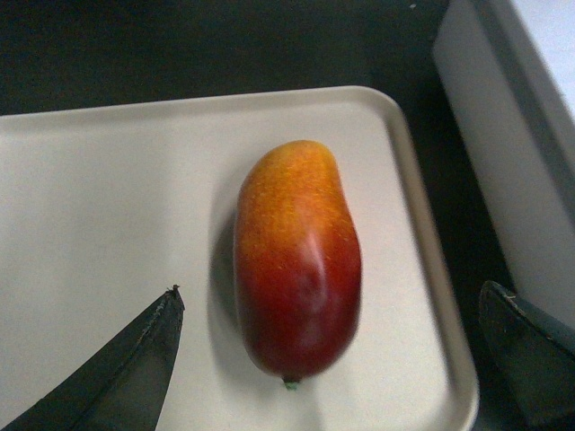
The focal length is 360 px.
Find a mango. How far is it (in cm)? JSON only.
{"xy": [296, 260], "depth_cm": 14.2}
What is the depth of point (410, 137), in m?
0.228
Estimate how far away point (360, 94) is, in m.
0.242
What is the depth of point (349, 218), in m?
0.166
